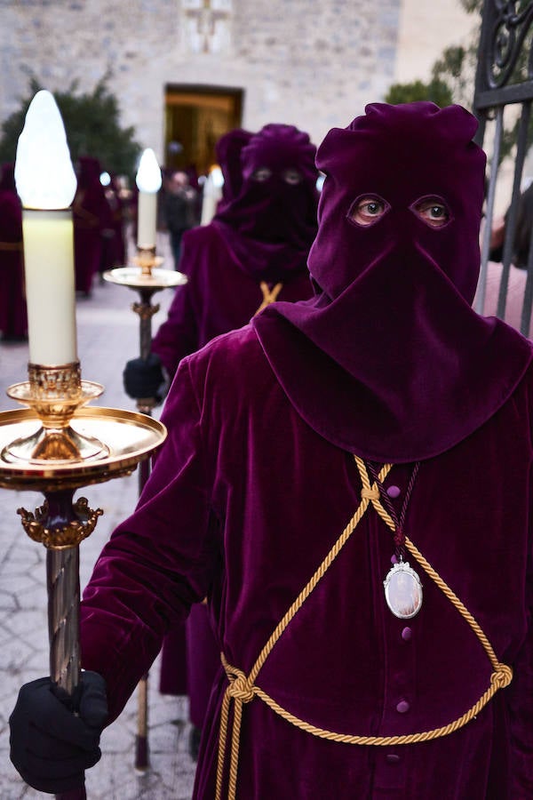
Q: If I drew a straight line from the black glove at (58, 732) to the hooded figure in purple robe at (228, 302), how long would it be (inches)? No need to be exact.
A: The distance is about 73 in.
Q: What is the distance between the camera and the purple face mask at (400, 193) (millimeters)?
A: Estimated at 1544 mm.
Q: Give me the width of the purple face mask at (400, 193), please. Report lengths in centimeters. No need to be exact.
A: roughly 30 cm
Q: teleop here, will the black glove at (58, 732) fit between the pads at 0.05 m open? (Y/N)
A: N
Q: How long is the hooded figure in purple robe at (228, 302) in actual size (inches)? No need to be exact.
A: My estimate is 64 in.
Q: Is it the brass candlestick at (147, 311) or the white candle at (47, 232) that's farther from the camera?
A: Looks like the brass candlestick.
